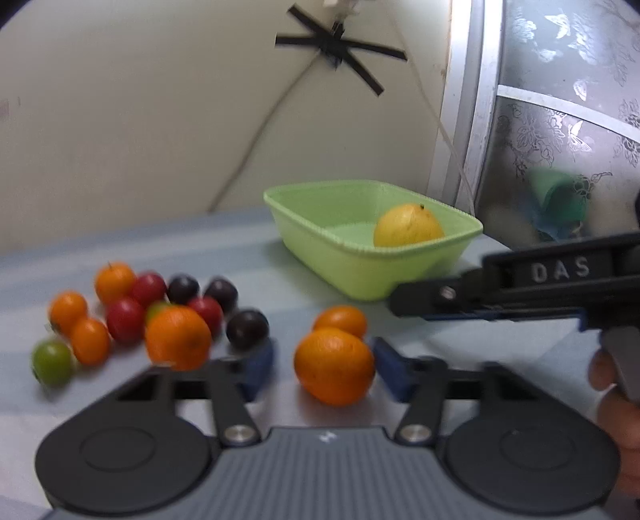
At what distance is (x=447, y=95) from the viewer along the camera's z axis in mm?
458

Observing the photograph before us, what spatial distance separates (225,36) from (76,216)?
309 millimetres

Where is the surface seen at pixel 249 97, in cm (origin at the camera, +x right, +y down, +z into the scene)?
(-10.4, -23.8, 33.7)

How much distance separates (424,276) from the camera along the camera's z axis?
0.224 metres

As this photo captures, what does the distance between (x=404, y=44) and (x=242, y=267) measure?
17.85 inches

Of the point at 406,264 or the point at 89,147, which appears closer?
the point at 406,264

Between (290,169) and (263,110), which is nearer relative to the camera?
(263,110)

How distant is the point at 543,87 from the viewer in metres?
0.324

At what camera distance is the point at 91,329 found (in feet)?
0.452

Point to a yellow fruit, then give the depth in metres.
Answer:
[408,226], 0.236 metres

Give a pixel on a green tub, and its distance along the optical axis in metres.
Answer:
(340, 272), 0.219 metres

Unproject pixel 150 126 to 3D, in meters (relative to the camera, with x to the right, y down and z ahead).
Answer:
(-0.223, -0.189, 0.294)

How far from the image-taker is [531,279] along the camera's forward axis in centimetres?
10.2

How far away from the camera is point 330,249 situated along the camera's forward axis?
0.209 metres

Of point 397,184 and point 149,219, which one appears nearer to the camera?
point 149,219

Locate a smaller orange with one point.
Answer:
(340, 320)

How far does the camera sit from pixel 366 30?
0.345 m

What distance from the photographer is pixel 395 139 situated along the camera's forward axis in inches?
18.83

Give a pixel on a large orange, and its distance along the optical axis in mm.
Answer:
(334, 366), 130 mm

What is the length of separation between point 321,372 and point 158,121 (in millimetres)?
359

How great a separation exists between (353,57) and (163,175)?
32.5 cm
